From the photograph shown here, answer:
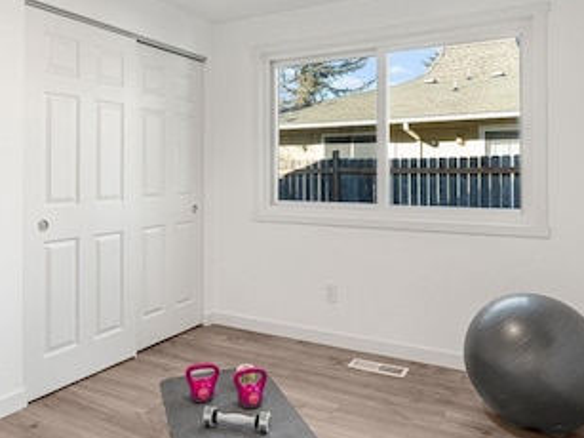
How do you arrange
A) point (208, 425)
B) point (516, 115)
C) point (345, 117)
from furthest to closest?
1. point (345, 117)
2. point (516, 115)
3. point (208, 425)

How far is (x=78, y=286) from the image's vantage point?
2961 mm

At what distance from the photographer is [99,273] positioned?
10.1 feet

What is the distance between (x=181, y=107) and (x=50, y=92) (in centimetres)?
115

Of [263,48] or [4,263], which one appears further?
[263,48]

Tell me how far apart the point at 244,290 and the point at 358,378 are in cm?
122

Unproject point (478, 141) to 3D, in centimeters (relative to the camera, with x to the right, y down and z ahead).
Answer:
(117, -50, 323)

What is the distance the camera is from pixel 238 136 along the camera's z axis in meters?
3.91

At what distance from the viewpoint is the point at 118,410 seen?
2665 mm

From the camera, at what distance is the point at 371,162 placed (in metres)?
3.59

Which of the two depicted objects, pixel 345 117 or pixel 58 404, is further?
pixel 345 117

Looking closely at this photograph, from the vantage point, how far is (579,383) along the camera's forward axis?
2280mm

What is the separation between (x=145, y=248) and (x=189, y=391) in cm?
104

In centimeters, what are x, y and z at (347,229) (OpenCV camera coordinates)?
(37, 6, 357)

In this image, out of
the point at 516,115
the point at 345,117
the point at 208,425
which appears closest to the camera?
the point at 208,425

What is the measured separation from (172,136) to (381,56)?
5.22 feet

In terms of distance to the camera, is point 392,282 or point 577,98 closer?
point 577,98

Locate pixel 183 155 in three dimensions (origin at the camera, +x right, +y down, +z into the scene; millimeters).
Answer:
(-827, -491, 3788)

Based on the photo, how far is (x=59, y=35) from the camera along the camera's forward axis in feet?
8.92

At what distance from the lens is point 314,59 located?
370cm

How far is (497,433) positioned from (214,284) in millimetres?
2302

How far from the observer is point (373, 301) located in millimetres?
3499

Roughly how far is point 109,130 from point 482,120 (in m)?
2.34
